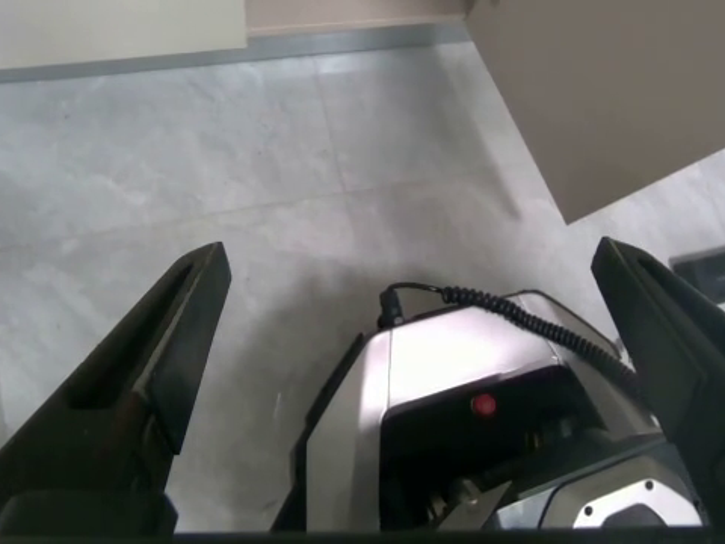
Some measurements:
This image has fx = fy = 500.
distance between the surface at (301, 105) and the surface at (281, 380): 47.4 centimetres
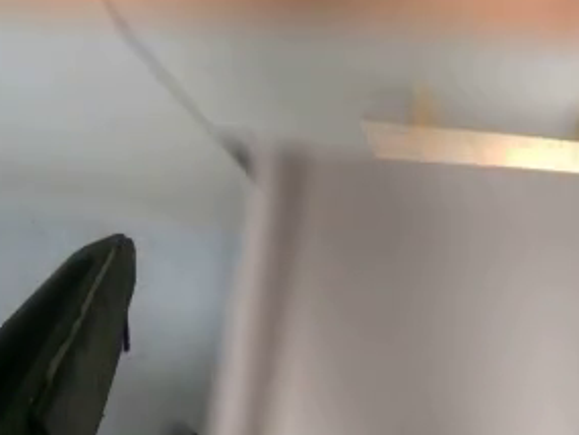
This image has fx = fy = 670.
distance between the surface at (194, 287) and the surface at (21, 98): 63.1 centimetres
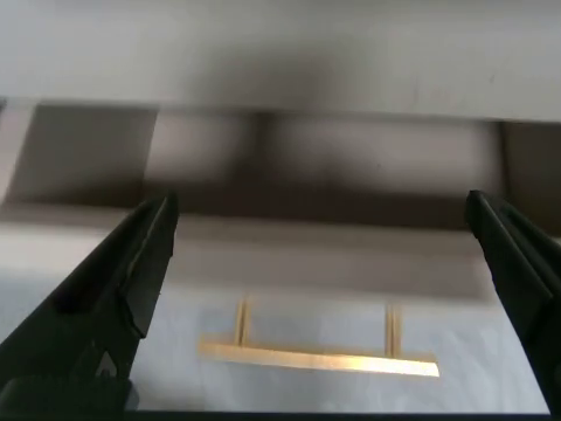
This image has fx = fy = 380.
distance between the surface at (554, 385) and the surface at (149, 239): 10.4 centimetres
